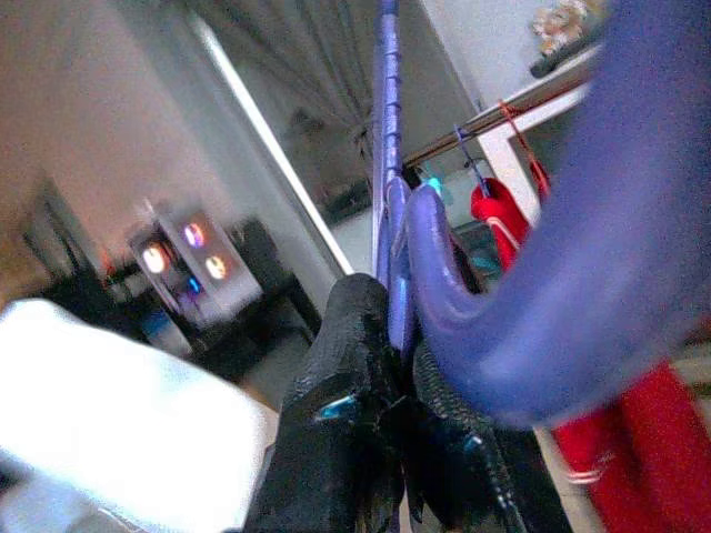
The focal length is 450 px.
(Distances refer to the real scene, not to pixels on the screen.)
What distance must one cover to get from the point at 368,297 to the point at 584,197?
3.8 cm

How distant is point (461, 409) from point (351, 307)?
0.96 inches

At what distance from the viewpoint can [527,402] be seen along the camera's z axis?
0.063 meters

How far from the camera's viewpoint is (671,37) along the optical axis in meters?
0.060

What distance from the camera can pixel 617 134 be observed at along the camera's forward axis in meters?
0.061

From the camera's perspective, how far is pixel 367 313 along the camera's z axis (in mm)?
76

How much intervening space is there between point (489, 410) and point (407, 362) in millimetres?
14

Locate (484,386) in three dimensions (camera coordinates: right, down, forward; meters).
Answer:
(0.019, 0.018, 0.064)

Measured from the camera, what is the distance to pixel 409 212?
80 millimetres

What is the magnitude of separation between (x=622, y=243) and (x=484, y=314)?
0.021 metres

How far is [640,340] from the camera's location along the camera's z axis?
0.201 feet

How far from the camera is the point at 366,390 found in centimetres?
6.2

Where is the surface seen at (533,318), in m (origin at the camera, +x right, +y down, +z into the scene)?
(0.025, 0.008, 0.062)

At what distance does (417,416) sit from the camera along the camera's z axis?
0.066 m

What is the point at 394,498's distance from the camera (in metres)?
0.064

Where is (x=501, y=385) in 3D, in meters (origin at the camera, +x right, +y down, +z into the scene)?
(0.021, 0.017, 0.063)
